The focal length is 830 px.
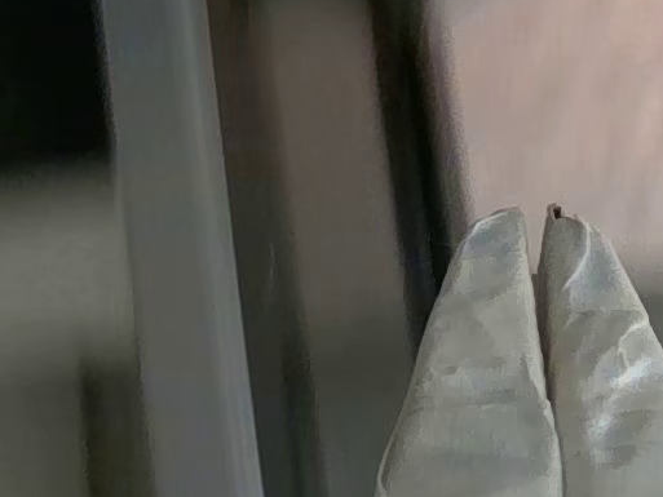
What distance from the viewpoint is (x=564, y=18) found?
0.457 metres

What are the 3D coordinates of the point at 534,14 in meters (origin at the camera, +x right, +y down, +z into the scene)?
(0.115, -0.132, 0.465)

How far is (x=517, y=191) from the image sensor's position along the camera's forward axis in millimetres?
466

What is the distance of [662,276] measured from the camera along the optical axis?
16.97 inches

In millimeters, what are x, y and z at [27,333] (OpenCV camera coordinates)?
(-209, 60, 608)

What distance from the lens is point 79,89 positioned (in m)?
0.592

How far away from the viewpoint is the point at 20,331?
613mm

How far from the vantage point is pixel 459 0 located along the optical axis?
48.5 centimetres

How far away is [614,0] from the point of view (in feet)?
1.464

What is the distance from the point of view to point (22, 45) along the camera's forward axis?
2.023 feet

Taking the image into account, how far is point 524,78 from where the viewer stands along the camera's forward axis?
466 mm
